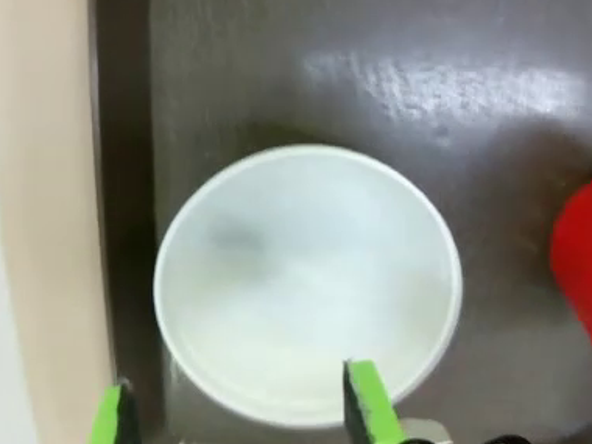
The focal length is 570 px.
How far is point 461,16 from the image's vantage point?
222 millimetres

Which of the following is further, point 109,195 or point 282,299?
point 282,299

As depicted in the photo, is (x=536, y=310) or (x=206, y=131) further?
(x=536, y=310)

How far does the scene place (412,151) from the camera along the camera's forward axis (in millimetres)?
240

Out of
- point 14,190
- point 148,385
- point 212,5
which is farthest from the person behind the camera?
point 148,385

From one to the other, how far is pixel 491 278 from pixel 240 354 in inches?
4.82

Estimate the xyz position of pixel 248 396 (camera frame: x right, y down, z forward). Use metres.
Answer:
(-0.018, 0.071, 0.223)

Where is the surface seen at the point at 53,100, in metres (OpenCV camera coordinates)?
(-0.106, -0.053, 0.229)

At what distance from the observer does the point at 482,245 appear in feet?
0.836

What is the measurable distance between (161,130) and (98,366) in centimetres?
12.9

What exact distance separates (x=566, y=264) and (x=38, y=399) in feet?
0.908

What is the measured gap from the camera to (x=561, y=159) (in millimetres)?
243

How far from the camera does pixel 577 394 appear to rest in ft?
0.939

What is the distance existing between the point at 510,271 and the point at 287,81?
0.138m

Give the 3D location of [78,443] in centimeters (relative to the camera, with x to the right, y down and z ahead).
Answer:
(-12.0, 12.9, 29.1)

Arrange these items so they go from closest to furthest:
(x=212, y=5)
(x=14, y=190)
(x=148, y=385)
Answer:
1. (x=212, y=5)
2. (x=14, y=190)
3. (x=148, y=385)

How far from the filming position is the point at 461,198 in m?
0.247

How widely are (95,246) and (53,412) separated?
0.108 meters

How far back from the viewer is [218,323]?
0.775 ft

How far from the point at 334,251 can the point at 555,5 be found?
148mm

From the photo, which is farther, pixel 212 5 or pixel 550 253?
pixel 550 253

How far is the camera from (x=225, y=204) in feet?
0.711

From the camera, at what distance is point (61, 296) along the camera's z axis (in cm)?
26.0
